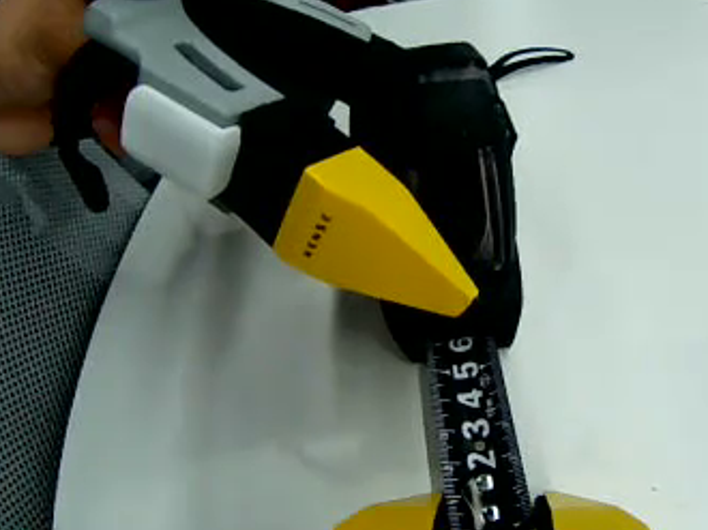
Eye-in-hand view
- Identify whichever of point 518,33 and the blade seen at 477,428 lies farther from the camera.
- Point 518,33.
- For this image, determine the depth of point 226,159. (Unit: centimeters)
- 9.7 centimeters.
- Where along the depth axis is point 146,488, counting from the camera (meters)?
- 0.151 meters.
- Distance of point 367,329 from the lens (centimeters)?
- 17.0 centimeters.
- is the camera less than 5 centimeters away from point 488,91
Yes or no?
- No.
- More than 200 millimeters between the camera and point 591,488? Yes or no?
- No.
